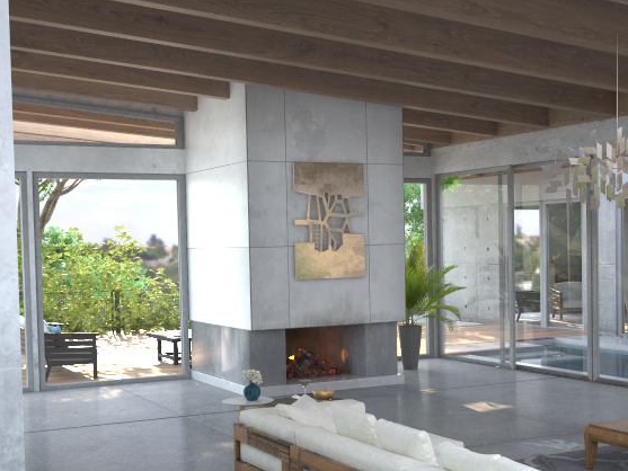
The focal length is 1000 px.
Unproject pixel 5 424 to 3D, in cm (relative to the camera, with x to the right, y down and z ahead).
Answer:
(-68, 42, 223)

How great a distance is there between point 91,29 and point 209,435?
147 inches

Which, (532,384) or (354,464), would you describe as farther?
(532,384)

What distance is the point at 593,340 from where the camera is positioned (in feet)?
39.2

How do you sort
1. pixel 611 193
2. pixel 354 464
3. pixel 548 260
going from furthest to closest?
pixel 548 260, pixel 611 193, pixel 354 464

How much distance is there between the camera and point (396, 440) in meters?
5.67

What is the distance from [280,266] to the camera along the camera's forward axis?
37.6ft

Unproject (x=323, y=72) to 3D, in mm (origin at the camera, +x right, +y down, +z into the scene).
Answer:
(104, -1777, 11069)

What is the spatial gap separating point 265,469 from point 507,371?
6.79 meters

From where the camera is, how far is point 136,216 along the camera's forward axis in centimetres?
1295

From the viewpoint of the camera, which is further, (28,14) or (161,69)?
(161,69)

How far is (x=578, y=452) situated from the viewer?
310 inches

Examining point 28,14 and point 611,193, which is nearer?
point 611,193

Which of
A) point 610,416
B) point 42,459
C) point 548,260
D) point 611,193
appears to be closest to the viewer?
point 611,193

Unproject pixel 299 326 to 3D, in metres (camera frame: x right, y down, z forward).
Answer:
(-0.17, 1.05, 11.56)

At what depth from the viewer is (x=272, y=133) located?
1146cm

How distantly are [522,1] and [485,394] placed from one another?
4842 millimetres

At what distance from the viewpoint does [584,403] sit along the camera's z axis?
1030 cm

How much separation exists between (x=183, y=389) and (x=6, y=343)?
10096 millimetres

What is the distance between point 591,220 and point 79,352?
653 centimetres

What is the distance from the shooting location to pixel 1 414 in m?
2.22

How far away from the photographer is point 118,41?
33.1ft

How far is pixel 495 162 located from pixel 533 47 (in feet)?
13.7
